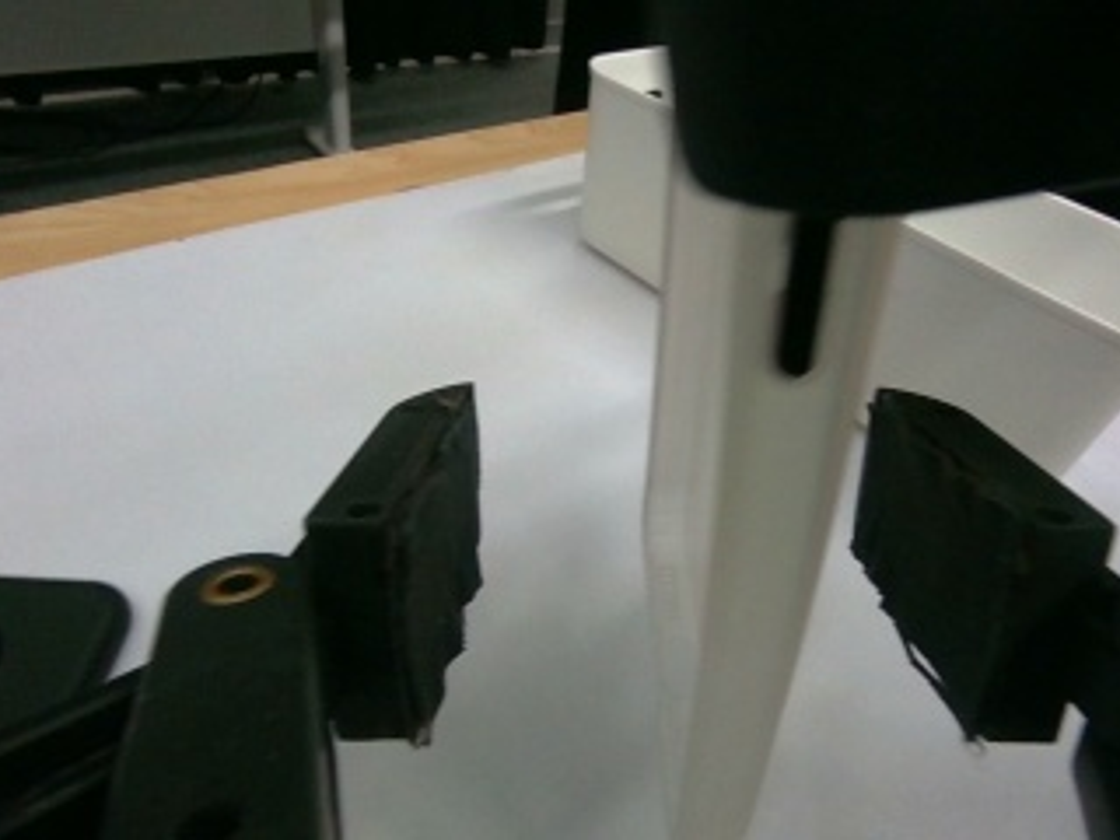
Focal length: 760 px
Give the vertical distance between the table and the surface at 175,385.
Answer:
0 mm
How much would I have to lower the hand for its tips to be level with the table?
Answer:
130 mm
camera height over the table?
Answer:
208 mm
